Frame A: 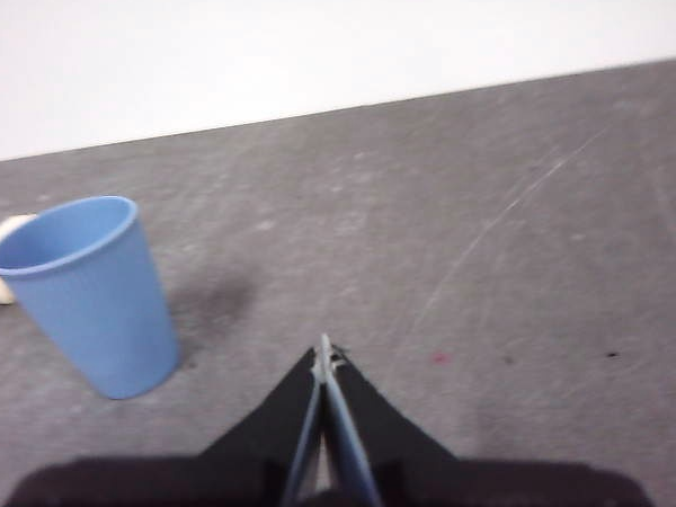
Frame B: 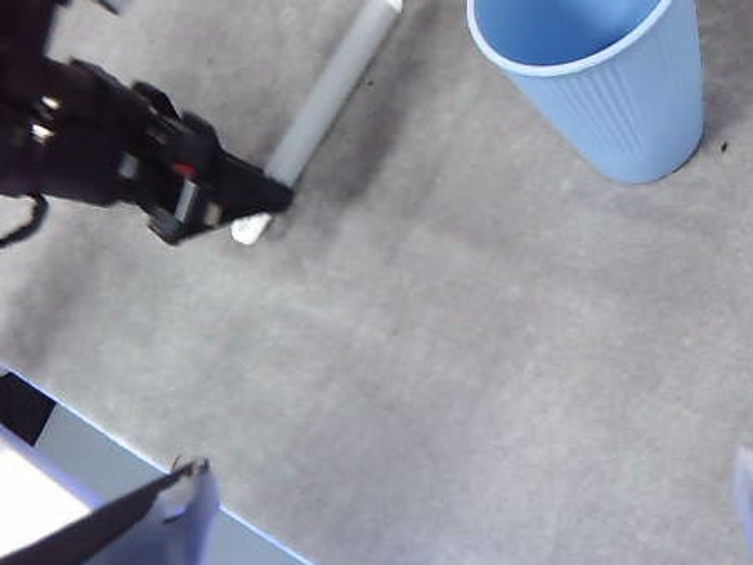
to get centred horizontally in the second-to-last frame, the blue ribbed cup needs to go right.
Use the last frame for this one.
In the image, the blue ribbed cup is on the right.
